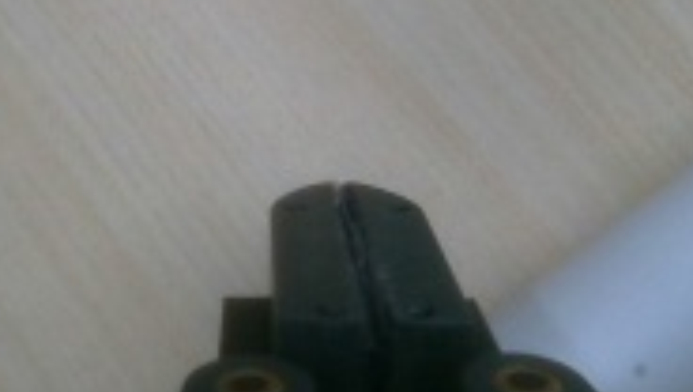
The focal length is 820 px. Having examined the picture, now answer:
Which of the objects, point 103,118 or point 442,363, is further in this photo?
point 103,118

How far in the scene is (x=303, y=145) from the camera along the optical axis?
0.437ft

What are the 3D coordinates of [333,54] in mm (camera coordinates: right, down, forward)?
(-3, -24, 139)

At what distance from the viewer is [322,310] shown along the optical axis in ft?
0.255

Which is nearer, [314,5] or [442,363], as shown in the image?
[442,363]

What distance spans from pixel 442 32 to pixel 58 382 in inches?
3.32

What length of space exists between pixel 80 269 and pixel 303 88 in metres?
0.046

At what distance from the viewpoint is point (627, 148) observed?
13.9 cm

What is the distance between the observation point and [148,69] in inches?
5.28

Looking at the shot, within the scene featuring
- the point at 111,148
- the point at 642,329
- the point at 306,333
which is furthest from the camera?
the point at 111,148

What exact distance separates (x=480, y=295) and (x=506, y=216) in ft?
0.045

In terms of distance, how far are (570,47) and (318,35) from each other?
0.141 feet

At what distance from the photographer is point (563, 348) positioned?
106 millimetres

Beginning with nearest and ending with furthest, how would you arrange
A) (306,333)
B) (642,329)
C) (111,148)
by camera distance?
(306,333), (642,329), (111,148)

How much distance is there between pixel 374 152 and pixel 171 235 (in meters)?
0.035

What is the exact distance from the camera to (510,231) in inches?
5.22

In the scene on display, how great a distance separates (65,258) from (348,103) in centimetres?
5.2

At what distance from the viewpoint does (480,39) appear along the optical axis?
0.467 feet

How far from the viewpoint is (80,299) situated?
12.2 cm

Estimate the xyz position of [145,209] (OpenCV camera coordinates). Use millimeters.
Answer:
(-32, 2, 127)

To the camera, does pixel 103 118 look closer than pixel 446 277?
No

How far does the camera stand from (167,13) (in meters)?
0.138

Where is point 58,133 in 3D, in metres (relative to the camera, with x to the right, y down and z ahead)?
(-0.047, -0.010, 0.129)
